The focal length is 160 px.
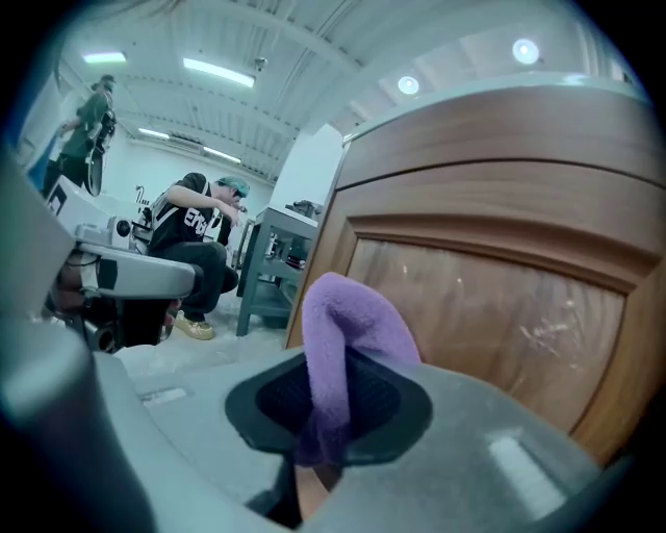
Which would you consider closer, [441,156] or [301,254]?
[441,156]

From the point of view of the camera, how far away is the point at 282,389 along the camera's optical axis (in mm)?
64

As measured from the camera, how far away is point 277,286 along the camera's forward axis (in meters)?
1.521

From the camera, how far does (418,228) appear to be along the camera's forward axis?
9.0cm

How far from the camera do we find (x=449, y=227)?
0.244 ft

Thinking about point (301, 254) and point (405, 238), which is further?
point (301, 254)

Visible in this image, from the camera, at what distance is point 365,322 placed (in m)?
0.089

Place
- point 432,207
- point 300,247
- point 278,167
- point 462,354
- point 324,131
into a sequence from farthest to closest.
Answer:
point 278,167 > point 324,131 > point 300,247 > point 432,207 > point 462,354

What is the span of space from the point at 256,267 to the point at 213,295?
283mm

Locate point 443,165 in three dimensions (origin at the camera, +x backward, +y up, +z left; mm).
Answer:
(-78, 65, -69)

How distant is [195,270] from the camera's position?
0.095 metres

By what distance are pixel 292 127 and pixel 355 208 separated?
3824mm

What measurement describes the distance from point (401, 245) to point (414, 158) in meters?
0.067

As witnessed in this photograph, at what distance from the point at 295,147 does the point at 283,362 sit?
3386mm

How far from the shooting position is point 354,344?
0.300 feet

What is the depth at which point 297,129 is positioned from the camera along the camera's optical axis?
2.604 meters

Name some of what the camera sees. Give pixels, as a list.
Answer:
- wooden cabinet (488, 281)

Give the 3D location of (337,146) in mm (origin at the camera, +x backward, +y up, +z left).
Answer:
(-3393, 3057, -64)
